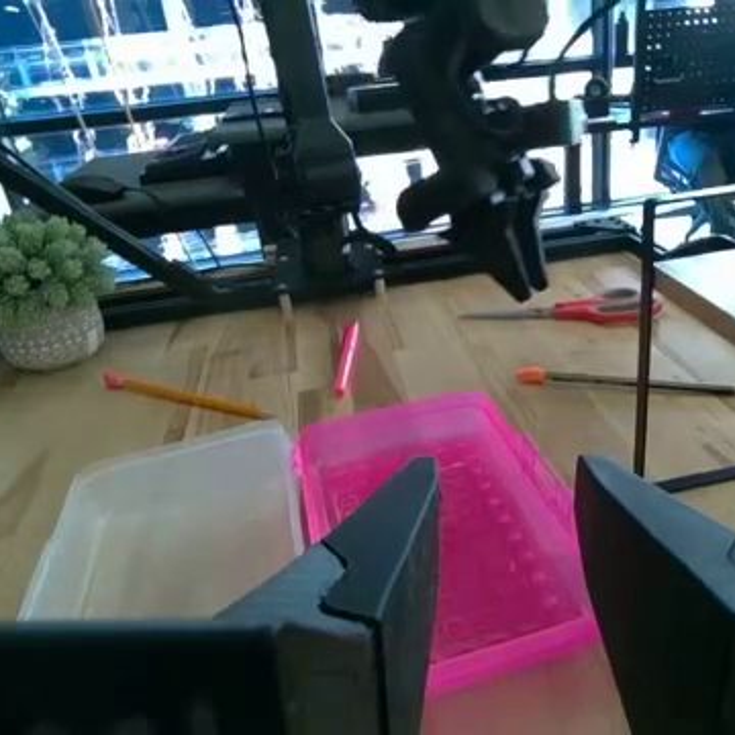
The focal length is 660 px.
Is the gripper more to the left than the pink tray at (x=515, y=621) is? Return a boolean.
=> true
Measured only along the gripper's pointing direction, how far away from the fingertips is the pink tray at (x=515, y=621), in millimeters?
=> 164 mm more.
